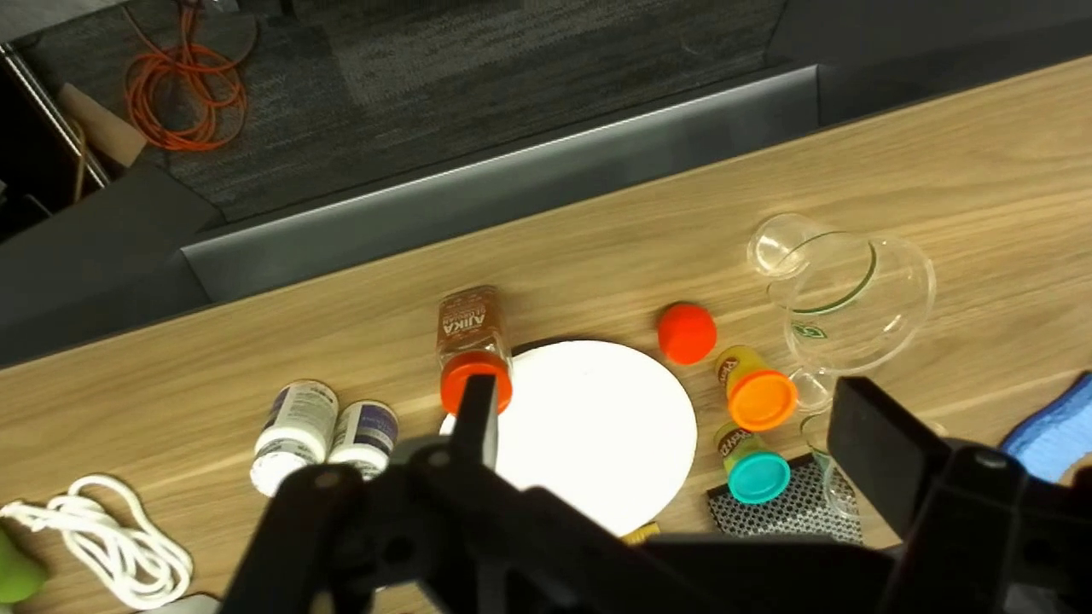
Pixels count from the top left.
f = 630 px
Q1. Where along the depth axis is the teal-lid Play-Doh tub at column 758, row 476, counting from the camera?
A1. That's 512 mm.

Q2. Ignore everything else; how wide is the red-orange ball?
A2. Roughly 43 mm.

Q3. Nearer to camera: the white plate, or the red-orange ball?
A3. The red-orange ball is closer to the camera.

